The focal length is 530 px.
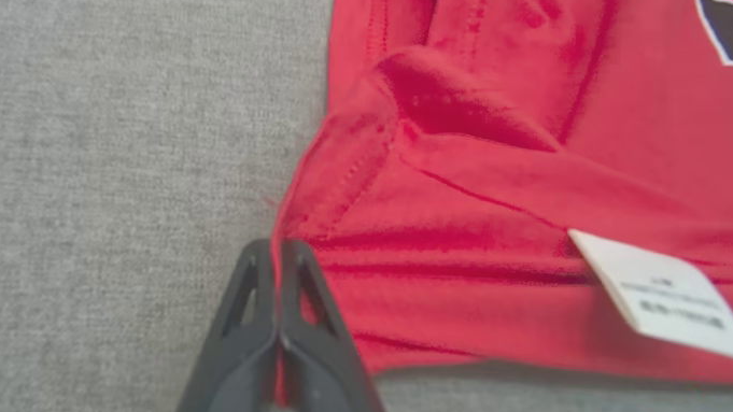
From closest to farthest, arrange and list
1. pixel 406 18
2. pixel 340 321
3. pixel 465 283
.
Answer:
pixel 340 321, pixel 465 283, pixel 406 18

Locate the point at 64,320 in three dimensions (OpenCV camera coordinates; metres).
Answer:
(-0.063, 0.024, 0.102)

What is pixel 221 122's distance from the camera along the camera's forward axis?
13.6 cm

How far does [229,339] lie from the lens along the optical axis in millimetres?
77

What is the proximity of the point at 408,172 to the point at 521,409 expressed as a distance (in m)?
0.061

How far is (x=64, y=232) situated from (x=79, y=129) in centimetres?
2.9

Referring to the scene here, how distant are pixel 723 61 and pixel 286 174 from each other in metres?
0.164

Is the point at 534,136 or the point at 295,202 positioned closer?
the point at 295,202

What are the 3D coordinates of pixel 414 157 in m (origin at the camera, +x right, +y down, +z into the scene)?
(0.012, -0.013, 0.140)

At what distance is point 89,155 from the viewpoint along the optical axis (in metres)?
0.121

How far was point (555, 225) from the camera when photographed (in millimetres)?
136

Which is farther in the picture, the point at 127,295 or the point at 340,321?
the point at 127,295

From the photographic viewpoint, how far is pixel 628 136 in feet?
0.535

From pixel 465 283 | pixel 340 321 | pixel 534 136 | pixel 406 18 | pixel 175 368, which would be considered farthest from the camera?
pixel 406 18

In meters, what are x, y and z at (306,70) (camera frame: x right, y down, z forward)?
(-0.018, -0.039, 0.152)

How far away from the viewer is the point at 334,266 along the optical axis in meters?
0.118

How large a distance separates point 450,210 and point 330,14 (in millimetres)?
79

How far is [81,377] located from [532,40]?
0.163 metres

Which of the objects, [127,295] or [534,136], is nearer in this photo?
[127,295]

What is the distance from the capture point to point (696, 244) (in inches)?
5.73

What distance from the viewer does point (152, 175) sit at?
0.403 ft

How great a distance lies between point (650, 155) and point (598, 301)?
0.188 feet

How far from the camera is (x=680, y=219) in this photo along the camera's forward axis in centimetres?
15.0
